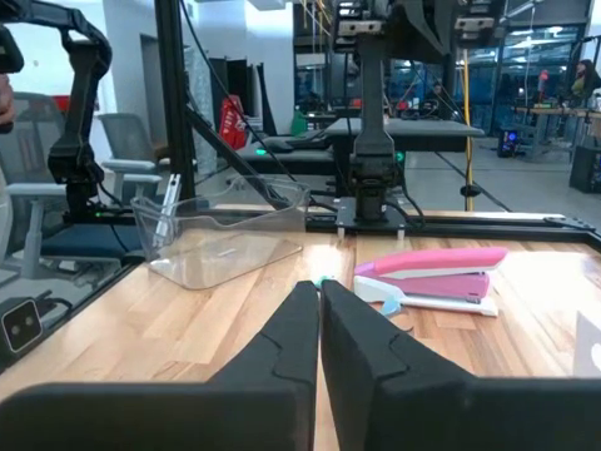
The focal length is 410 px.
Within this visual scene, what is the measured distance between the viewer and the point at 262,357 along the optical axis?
63 mm

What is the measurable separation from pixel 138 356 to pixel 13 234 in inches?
57.54

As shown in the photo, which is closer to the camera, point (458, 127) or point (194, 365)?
point (194, 365)

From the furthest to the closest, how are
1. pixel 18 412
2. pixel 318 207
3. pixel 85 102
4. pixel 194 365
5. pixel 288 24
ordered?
1. pixel 288 24
2. pixel 318 207
3. pixel 85 102
4. pixel 194 365
5. pixel 18 412

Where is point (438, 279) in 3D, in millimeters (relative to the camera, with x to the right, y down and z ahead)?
(167, 66, 500)

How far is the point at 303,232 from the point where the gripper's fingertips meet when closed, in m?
0.58

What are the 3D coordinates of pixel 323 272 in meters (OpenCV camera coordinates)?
(0.033, 0.070, 0.605)

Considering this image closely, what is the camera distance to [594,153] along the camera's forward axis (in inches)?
170.03

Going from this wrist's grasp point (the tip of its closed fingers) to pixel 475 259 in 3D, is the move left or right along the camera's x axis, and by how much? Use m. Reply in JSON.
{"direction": "right", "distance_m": 0.193}

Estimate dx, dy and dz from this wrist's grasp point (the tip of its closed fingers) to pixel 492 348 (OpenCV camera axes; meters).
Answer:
(0.191, 0.107, 0.314)

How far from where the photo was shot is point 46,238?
4.891ft

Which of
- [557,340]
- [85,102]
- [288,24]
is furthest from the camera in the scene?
[288,24]

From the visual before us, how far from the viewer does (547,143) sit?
5.17 meters

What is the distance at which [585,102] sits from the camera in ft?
15.29

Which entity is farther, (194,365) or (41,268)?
(41,268)

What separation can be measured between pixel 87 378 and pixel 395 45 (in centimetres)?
47.6

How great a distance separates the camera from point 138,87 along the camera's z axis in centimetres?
521.6

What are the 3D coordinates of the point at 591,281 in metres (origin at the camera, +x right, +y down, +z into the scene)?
(0.401, 0.077, 0.575)

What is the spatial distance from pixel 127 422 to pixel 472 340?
0.46 metres

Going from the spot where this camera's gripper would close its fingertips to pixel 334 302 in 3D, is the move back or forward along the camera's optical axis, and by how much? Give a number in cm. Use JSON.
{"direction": "back", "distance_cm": 1.9}

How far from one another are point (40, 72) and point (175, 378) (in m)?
4.58

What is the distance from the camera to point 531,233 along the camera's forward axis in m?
0.73

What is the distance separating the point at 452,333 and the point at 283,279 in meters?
0.23

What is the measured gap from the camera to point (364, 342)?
0.07 m

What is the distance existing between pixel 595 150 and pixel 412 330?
4.91 m

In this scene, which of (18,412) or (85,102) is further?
(85,102)

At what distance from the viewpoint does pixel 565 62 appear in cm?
476.2
